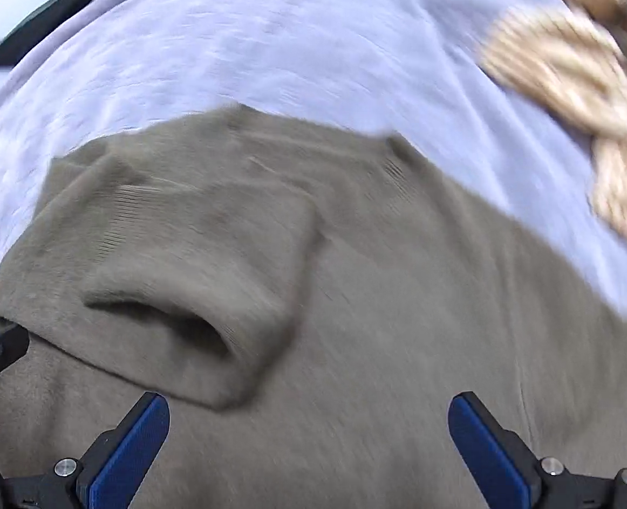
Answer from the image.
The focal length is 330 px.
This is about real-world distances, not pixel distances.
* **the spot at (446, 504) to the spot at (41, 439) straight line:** 26.3 centimetres
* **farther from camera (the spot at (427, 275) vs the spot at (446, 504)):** the spot at (427, 275)
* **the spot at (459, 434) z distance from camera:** 9.1 centimetres
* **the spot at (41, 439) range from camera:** 13.7 centimetres
